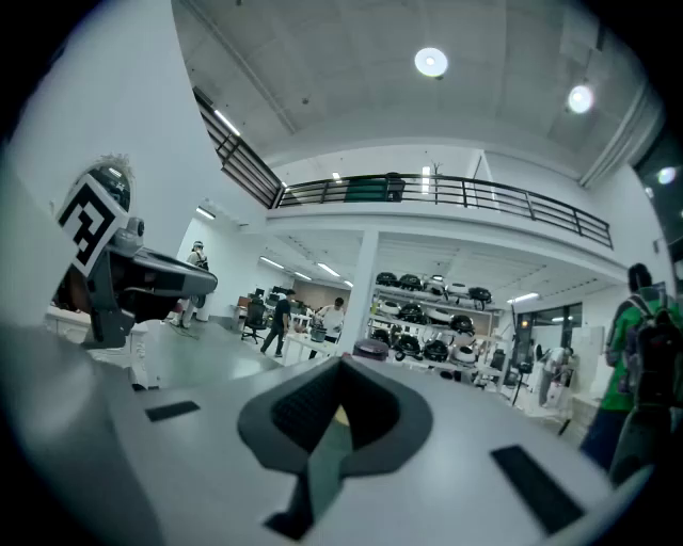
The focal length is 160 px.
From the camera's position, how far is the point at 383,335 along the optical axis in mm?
2171

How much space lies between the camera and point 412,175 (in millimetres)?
2519

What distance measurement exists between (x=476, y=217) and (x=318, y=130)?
4295 mm

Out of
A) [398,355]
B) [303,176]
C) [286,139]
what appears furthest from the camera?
[303,176]

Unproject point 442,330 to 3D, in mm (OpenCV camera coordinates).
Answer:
(1211, 671, 1724)

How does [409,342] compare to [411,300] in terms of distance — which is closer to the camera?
[409,342]

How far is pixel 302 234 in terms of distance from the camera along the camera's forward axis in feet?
10.139

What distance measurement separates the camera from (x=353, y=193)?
9.482 ft

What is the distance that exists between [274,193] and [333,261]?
8.716 ft

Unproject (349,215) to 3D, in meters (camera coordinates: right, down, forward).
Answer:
(0.111, -0.958, 2.523)

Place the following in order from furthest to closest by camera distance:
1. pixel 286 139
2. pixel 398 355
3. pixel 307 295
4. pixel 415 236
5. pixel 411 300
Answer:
pixel 307 295 > pixel 286 139 > pixel 411 300 > pixel 415 236 > pixel 398 355

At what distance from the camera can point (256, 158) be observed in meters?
2.683

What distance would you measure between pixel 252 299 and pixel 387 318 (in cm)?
385.8

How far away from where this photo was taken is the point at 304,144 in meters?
3.682

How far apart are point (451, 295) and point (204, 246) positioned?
5.001 metres

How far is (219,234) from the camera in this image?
345.2 cm

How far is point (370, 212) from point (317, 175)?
12.822 feet

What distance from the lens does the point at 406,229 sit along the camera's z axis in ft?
6.994

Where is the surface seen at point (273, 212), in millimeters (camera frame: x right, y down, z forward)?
(-1468, -1327, 3160)

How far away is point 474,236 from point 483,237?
13.9 centimetres

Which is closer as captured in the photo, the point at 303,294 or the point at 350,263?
the point at 350,263

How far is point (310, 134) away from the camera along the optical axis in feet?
11.664

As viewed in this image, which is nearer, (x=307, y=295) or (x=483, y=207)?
(x=483, y=207)
